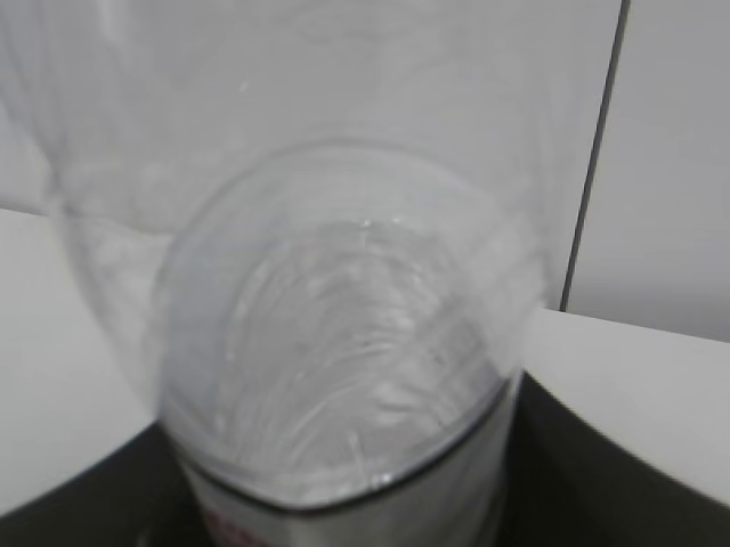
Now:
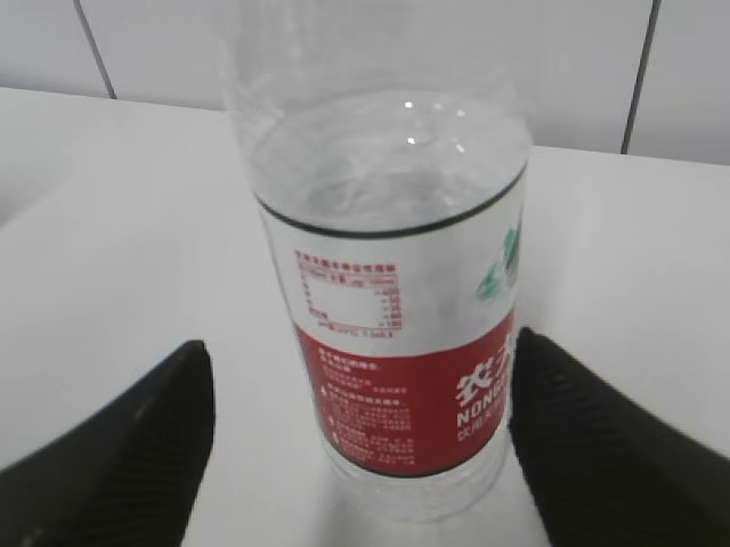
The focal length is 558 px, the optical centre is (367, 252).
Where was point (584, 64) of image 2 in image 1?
[522, 226]
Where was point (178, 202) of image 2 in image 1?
[103, 359]
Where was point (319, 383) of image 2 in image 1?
out of view
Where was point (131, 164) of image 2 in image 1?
[57, 307]
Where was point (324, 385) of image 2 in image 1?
out of view
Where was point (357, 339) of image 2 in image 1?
out of view
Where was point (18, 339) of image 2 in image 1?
out of view
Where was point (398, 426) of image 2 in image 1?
out of view
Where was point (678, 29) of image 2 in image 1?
[610, 203]
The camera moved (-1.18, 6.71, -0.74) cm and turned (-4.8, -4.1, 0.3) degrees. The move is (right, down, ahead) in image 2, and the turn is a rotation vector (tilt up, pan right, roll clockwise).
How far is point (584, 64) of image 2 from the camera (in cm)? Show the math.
In image 1: (522, 226)
Lens distortion: small
Without the rotation = (522, 226) rotated by (4.8, 4.1, -0.3) degrees = (567, 177)
Shift in y = 177 - 64 = 113 px
Pixels from centre = 177 - 252 = -75 px
Depth = (focal length × move down - pixels from centre × move ahead) / shift = (558 × 6.71 - (-75) × (-0.74)) / 113 = (3744.18 - 55.5) / 113 = 3688.68 / 113 = 32.6 cm
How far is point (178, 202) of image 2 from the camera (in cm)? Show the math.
In image 1: (103, 359)
Lens distortion: small
Without the rotation = (103, 359) rotated by (4.8, 4.1, -0.3) degrees = (154, 310)
Shift in y = 310 - 202 = 108 px
Pixels from centre = 310 - 252 = 58 px
Depth = (focal length × move down - pixels from centre × move ahead) / shift = (558 × 6.71 - 58 × (-0.74)) / 108 = (3744.18 - (-42.92)) / 108 = 3787.1 / 108 = 35.1 cm
